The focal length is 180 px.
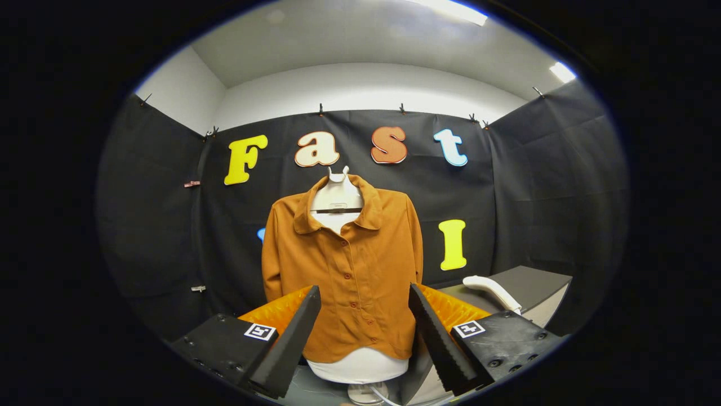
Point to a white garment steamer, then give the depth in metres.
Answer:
(493, 290), 0.386 metres

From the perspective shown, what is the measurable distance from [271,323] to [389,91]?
4.803 ft

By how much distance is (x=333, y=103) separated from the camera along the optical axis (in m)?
0.993

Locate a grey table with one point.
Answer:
(535, 282)

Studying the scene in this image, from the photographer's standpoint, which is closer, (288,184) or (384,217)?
(384,217)

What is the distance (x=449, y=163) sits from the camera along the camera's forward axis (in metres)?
0.996

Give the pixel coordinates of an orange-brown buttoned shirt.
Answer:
(346, 265)

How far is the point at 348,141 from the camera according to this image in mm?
951

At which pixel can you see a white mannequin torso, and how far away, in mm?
(337,204), 486 mm

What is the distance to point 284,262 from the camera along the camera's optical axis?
0.429m

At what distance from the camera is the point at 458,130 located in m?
1.043

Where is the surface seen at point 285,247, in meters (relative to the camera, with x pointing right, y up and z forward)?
(-0.205, -0.108, 0.439)

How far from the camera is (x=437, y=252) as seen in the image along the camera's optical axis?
93.7 cm

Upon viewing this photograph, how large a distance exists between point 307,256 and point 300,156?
2.200ft

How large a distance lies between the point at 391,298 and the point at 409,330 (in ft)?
0.424

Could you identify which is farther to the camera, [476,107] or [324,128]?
[476,107]

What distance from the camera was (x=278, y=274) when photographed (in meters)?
0.426

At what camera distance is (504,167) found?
94.7 centimetres

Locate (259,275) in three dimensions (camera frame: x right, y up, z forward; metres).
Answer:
(-0.547, -0.386, 0.794)

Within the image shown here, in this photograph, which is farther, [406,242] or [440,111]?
[440,111]

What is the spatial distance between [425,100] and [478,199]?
900mm
